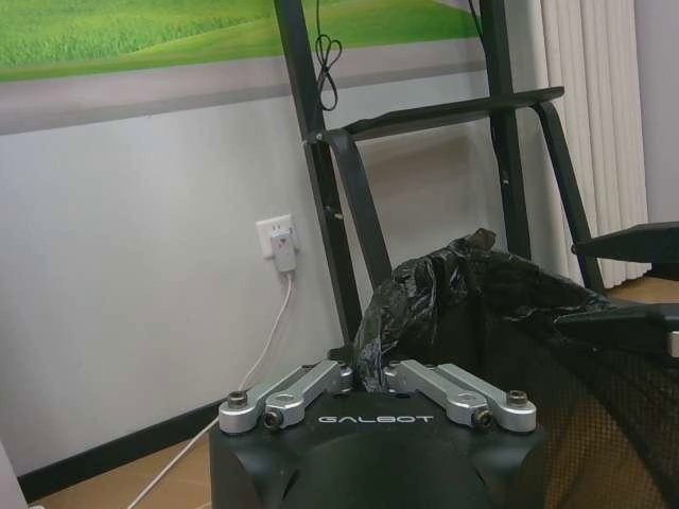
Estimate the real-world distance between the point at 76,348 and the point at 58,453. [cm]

approximately 22.0 cm

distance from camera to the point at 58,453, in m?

approximately 0.839 m

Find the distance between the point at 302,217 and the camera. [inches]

approximately 38.4 in

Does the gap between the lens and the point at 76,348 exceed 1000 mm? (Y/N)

N

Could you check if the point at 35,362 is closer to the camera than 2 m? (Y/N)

Y

